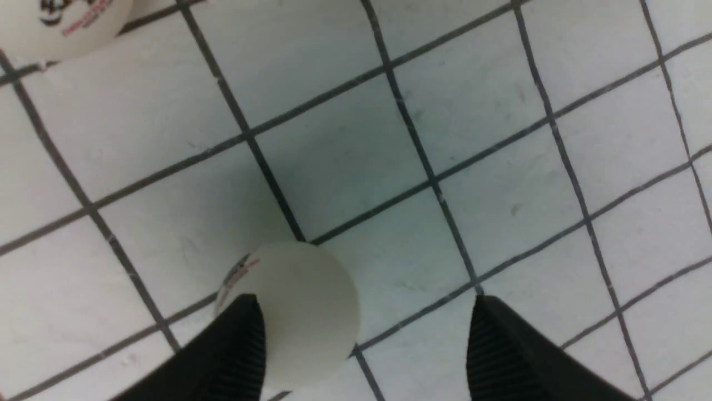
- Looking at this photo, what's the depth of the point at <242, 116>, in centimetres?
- about 14.8 cm
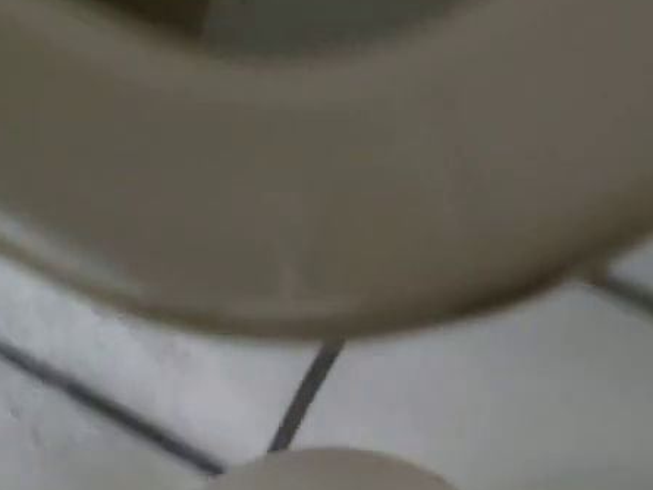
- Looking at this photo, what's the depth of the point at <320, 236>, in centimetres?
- about 6.8 cm
